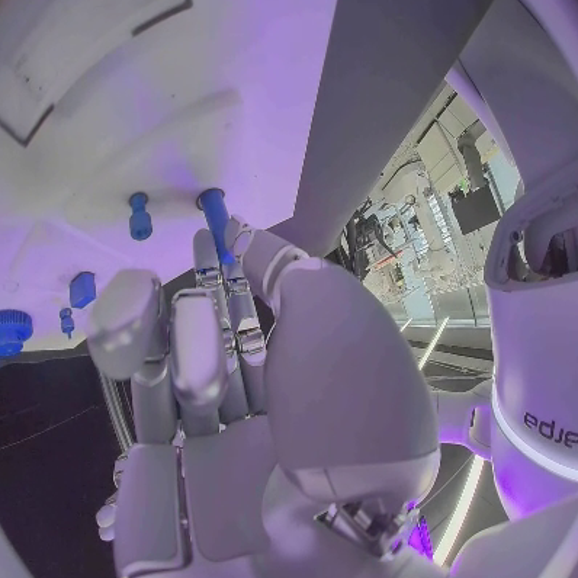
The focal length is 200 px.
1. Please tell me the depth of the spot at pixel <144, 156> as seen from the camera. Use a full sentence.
The distance between the lens and the spot at pixel <144, 156> is 7.5 cm.
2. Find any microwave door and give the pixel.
I'd need a view that shows the microwave door, and this one doesn't.
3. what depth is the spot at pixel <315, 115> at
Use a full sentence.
From the lens, the spot at pixel <315, 115> is about 11.9 cm away.
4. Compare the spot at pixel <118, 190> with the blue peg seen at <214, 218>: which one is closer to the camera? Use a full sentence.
Comparing the spot at pixel <118, 190> and the blue peg seen at <214, 218>, the smaller distance from the camera belongs to the spot at pixel <118, 190>.
